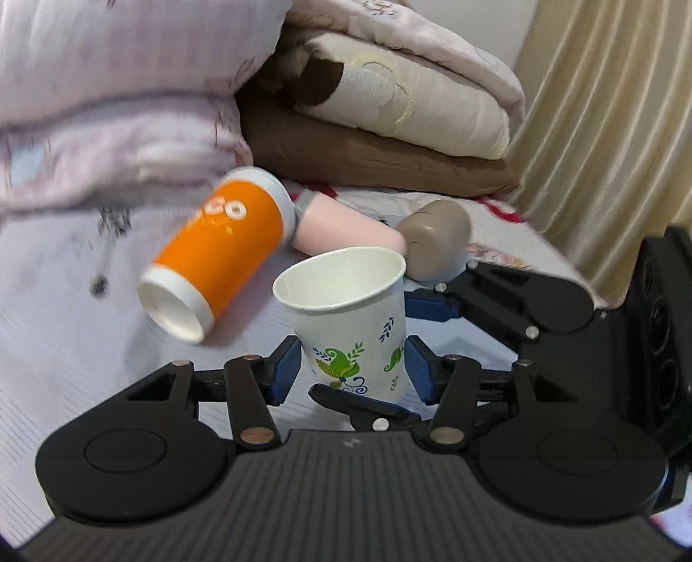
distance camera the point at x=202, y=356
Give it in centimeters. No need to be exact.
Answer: ~20 cm
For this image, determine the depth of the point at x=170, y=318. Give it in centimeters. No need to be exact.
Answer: ~20 cm
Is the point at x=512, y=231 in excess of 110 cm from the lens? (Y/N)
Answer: N
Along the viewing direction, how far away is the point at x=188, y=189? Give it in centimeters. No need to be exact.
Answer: ~31 cm
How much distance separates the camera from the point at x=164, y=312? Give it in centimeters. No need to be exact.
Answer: ~20 cm
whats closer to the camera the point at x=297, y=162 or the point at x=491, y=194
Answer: the point at x=297, y=162
